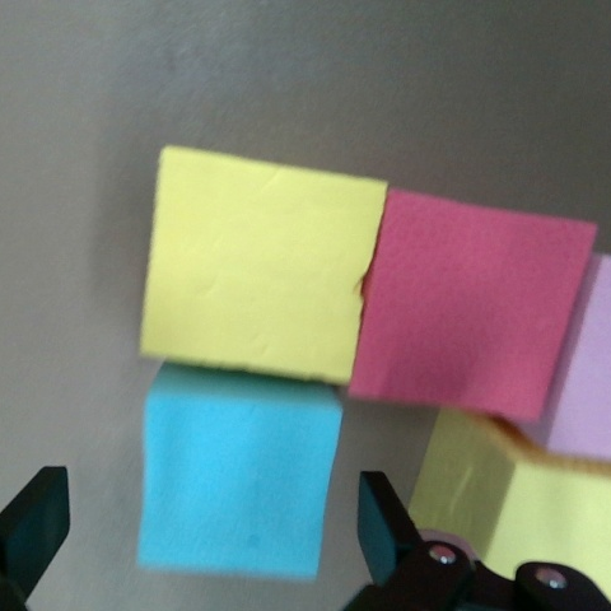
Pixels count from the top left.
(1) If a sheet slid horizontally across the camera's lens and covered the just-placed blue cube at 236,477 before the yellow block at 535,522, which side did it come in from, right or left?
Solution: left
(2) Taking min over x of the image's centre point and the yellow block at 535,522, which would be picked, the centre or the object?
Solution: the centre
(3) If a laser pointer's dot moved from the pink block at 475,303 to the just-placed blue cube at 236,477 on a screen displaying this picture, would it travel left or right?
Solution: left
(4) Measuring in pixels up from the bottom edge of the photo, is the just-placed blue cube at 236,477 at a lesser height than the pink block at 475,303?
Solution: yes
